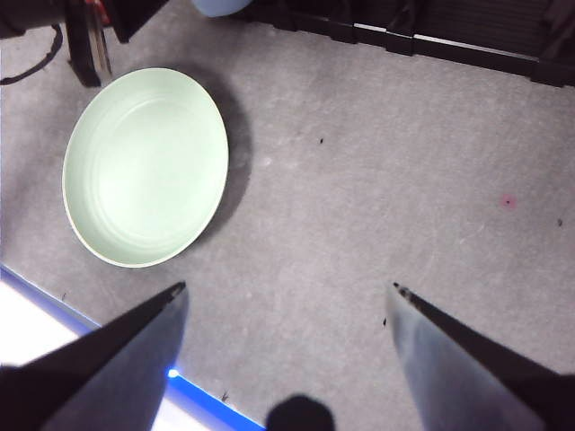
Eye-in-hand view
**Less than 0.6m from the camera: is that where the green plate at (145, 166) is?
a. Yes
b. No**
a.

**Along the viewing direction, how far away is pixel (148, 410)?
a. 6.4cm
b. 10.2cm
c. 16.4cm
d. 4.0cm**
b.

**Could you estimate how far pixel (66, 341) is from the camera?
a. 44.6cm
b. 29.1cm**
a.

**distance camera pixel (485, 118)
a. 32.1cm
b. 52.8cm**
a.

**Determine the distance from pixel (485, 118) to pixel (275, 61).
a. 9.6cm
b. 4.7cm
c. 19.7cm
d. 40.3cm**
c.

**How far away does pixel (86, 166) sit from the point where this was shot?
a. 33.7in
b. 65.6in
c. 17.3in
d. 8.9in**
c.

